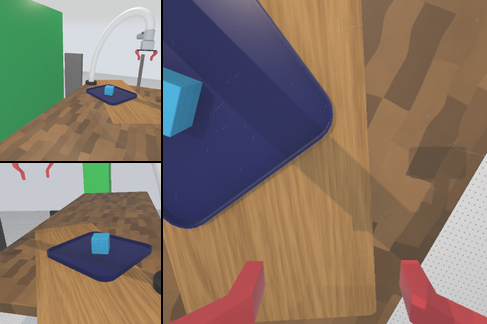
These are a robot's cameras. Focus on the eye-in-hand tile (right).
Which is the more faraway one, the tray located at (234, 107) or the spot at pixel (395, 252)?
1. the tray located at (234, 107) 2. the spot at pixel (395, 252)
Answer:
2
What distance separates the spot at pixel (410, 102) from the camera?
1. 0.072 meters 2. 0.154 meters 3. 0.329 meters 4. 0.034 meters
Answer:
3
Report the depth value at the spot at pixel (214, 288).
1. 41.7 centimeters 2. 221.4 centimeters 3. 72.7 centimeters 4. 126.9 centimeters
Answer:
1
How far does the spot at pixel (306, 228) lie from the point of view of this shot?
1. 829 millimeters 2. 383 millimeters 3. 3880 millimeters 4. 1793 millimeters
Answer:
2
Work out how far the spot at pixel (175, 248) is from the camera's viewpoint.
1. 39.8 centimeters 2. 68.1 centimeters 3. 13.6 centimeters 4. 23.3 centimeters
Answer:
1
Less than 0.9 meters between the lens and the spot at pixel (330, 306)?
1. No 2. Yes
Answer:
2
